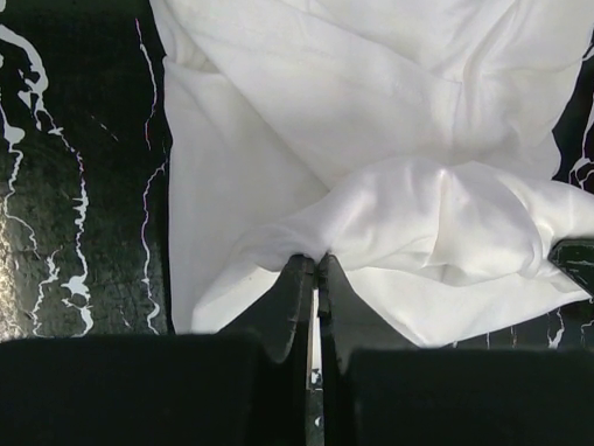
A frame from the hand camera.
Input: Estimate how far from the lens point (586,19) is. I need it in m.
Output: around 0.233 m
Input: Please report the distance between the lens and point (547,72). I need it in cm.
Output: around 24.2 cm
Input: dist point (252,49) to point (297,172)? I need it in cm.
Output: around 5.6 cm
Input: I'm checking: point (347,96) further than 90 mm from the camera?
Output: yes
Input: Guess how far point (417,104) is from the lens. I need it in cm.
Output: around 22.1 cm
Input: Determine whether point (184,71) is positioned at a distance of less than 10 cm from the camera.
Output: no
